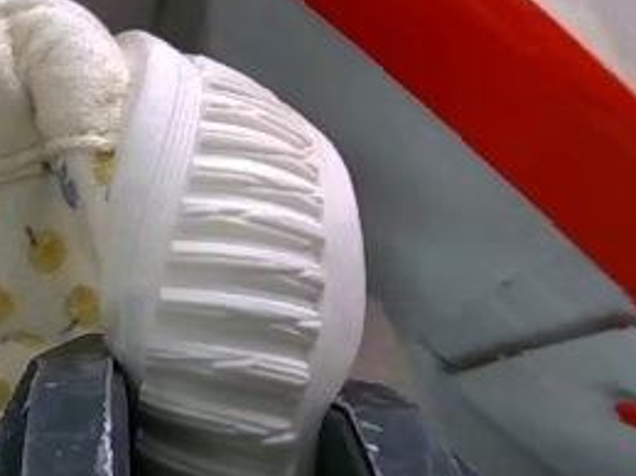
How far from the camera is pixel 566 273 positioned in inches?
5.45

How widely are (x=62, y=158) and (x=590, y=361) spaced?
0.292 ft

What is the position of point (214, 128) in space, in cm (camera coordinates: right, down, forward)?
(-0.9, -1.0, 8.9)

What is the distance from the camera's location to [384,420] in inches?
3.07

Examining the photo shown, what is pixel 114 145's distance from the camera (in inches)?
3.57

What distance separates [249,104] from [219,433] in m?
0.03

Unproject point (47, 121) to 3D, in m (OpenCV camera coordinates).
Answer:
(-0.026, -0.011, 0.094)

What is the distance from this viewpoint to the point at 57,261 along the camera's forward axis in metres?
0.10

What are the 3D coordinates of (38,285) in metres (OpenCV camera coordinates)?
(-0.029, 0.005, 0.099)

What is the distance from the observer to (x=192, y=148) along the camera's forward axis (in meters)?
0.09

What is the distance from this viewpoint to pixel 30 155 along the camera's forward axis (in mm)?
97

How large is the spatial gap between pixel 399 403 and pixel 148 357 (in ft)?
0.07

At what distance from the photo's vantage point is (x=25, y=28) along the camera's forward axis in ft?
0.31

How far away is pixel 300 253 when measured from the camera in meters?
0.08

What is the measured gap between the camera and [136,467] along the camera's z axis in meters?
0.08
